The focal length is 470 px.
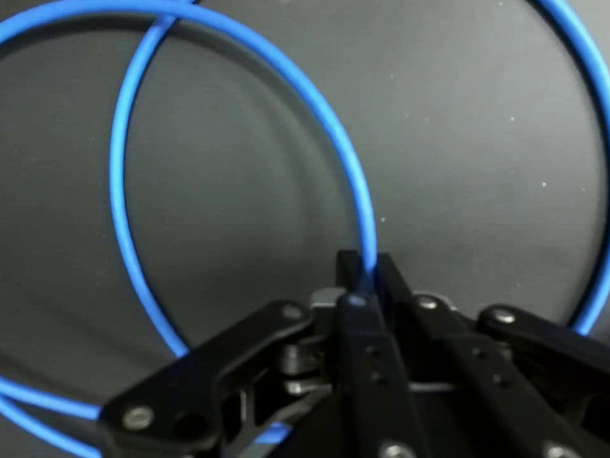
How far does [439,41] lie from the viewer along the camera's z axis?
7.22 inches

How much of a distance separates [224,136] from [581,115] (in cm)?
14.2

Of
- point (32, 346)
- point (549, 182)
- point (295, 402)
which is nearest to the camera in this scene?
point (295, 402)

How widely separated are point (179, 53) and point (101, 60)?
33 millimetres

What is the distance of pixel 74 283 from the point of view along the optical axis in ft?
0.687

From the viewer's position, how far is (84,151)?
0.196 m

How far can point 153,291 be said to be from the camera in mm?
209

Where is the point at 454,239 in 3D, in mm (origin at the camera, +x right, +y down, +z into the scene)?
(63, 4, 201)

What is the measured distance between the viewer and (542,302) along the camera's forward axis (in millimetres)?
206

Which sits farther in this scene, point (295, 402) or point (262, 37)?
point (262, 37)

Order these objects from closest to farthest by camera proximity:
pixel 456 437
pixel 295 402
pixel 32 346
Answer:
pixel 456 437
pixel 295 402
pixel 32 346

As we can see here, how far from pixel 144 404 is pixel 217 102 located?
135 mm

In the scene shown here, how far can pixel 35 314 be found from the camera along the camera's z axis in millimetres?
213

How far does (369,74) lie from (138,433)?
15.4cm

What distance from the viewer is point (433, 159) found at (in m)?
0.194

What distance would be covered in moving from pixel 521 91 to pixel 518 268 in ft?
0.238

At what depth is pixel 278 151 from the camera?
0.194m

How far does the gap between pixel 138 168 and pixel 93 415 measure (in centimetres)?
11.8

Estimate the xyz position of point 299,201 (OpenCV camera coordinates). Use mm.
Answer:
(-2, -12, 199)

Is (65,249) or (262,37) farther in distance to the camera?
(65,249)

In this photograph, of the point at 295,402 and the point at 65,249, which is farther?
the point at 65,249

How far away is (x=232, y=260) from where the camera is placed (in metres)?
0.205

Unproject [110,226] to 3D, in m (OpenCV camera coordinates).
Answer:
(-0.087, -0.001, 0.203)
